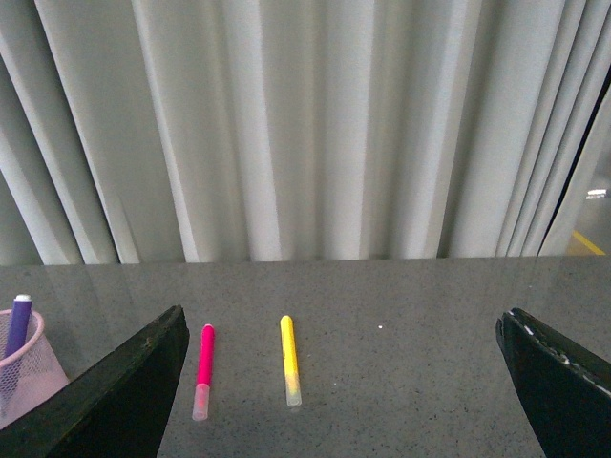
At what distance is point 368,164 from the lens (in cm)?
58.2

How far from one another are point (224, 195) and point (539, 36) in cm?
50.5

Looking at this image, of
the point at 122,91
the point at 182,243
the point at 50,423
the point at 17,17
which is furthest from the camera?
the point at 182,243

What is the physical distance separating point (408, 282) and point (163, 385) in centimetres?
55.6

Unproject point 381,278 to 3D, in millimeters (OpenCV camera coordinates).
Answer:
(122, 72, 616)

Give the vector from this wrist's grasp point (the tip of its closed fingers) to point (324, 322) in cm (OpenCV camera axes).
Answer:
(1.7, 10.0, 42.4)

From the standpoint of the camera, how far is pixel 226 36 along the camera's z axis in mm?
523

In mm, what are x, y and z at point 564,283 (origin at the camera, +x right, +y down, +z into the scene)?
(408, 79, 594)

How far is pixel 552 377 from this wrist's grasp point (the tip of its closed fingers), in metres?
0.049

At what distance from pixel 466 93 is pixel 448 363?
38.8 centimetres

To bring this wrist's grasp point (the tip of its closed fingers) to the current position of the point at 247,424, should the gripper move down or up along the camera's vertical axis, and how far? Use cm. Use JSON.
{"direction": "down", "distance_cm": 17.5}

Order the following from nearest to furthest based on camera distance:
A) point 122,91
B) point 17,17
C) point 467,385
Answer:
point 467,385, point 17,17, point 122,91

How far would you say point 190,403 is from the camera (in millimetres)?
412

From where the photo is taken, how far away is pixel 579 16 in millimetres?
458

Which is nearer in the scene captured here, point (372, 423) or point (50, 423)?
point (50, 423)

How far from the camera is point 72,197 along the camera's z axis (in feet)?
1.930

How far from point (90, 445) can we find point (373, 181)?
1.906 ft

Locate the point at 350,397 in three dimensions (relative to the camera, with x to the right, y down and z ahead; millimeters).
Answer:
(49, 181, 417)

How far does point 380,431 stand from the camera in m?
0.382

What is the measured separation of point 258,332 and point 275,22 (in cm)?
41.1

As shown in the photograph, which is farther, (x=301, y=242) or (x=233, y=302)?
(x=301, y=242)

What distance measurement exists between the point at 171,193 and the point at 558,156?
0.610 meters

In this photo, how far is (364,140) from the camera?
1.849 feet

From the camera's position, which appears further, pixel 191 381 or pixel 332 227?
pixel 332 227

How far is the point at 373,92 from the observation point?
52.9cm

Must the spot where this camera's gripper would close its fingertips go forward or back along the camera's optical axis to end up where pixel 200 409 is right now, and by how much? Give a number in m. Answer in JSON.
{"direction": "forward", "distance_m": 0.297}

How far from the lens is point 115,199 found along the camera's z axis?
1.985 feet
